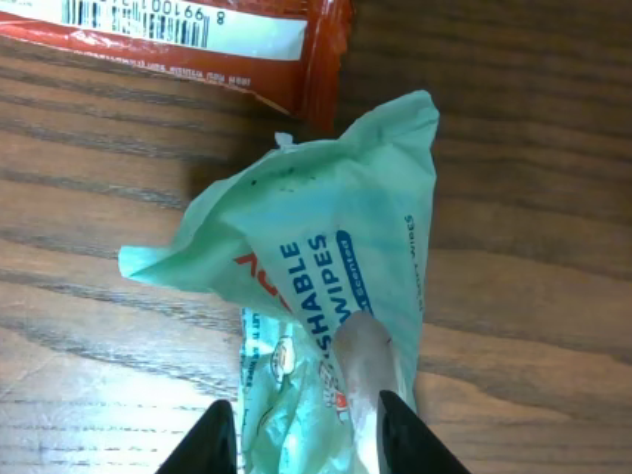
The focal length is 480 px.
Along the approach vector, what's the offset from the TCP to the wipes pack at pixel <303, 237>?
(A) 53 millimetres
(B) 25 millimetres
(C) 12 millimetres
B
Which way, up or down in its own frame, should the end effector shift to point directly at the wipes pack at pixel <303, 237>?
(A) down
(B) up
B
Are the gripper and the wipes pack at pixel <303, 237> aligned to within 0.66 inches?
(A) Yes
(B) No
B
